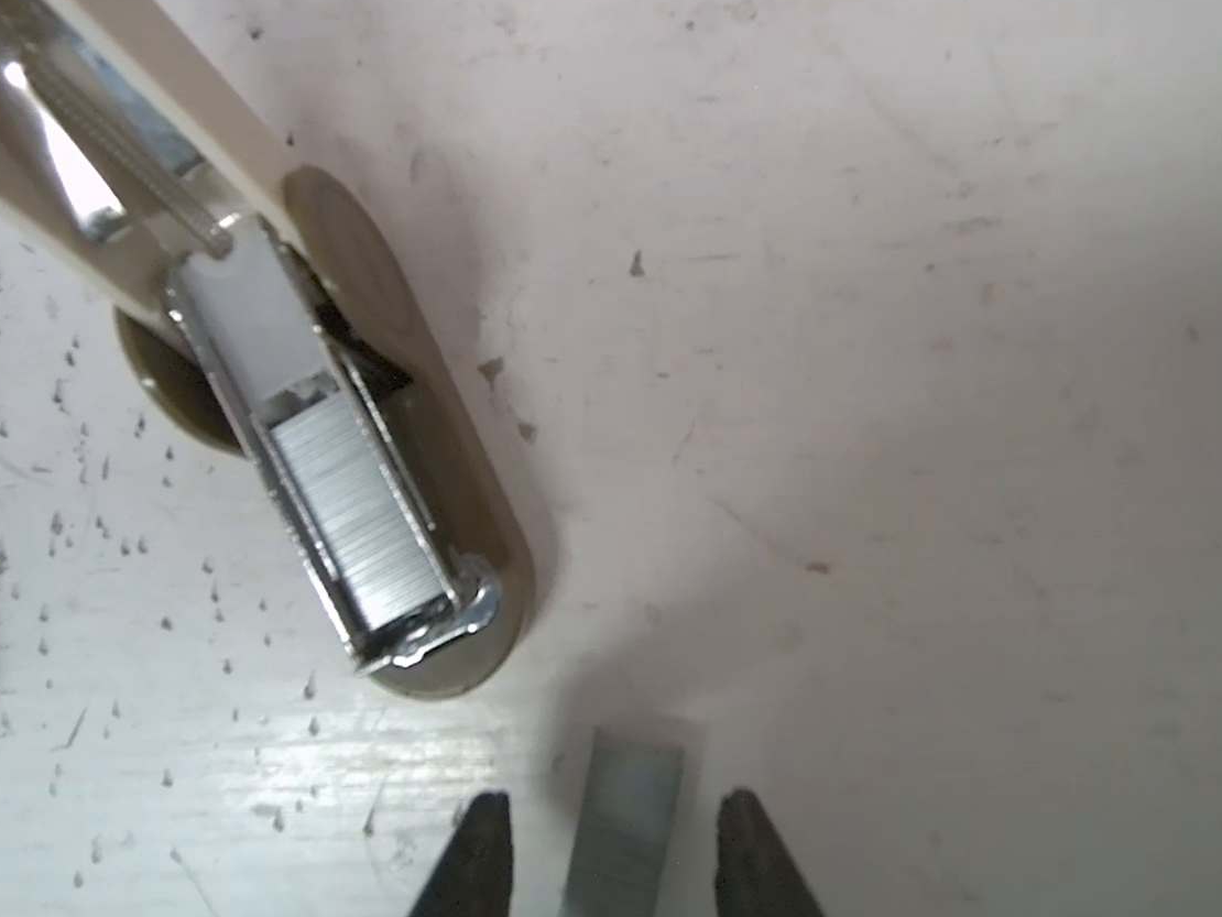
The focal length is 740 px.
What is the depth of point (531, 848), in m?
0.11
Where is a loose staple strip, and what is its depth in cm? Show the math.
Position in the image: (621, 849)
Edge pixels: (574, 841), (666, 859)
Size in pixels = √((666 − 574)² + (859 − 841)²) = 94 px
Actual size ≈ 1.3 cm
Depth = focal length × actual size / size in pixels = 740 × 1.3 / 94 = 10.2 cm
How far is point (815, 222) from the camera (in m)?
0.10
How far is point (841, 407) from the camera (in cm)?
10.3
